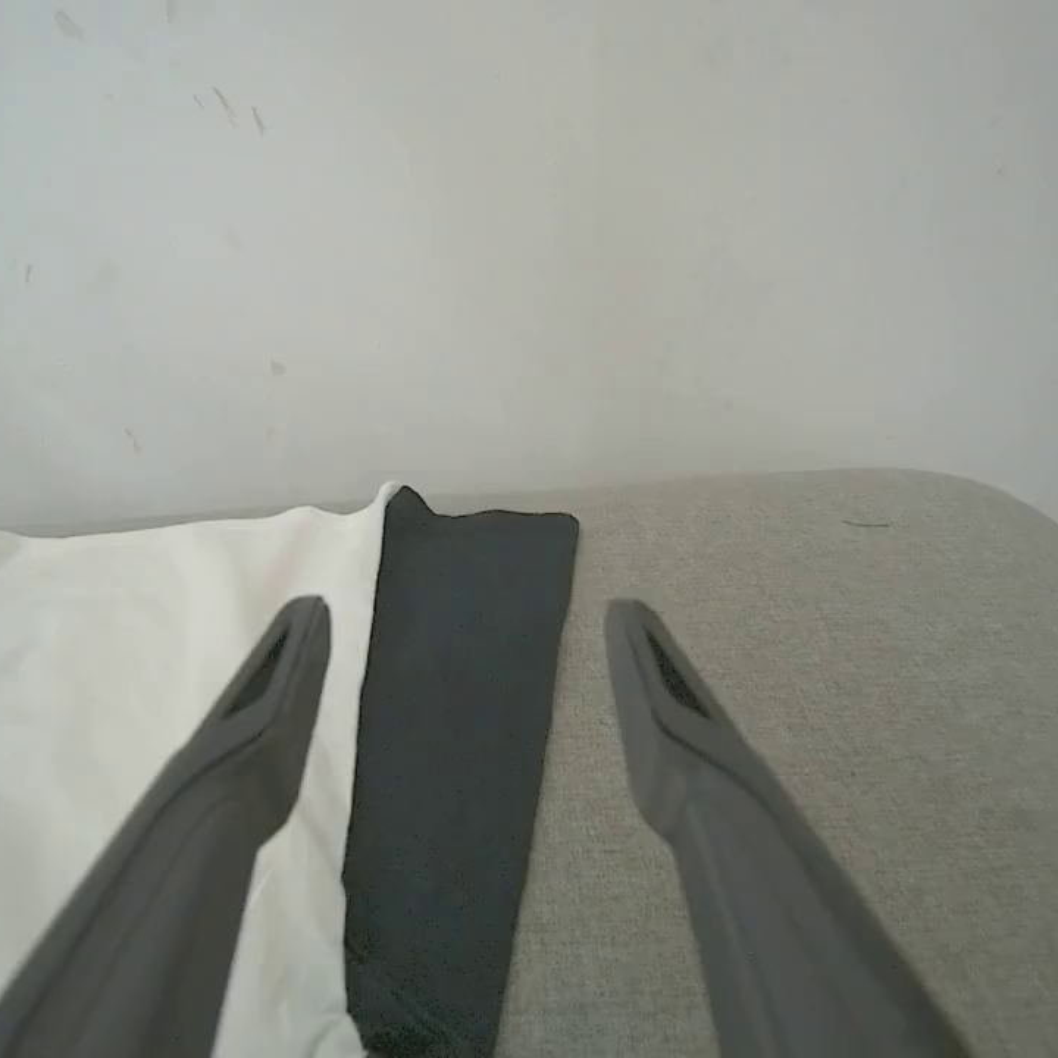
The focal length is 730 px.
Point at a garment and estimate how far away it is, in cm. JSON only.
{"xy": [478, 570], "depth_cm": 32.9}
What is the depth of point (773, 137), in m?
0.423
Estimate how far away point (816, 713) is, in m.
0.248
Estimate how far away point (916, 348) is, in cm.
48.7
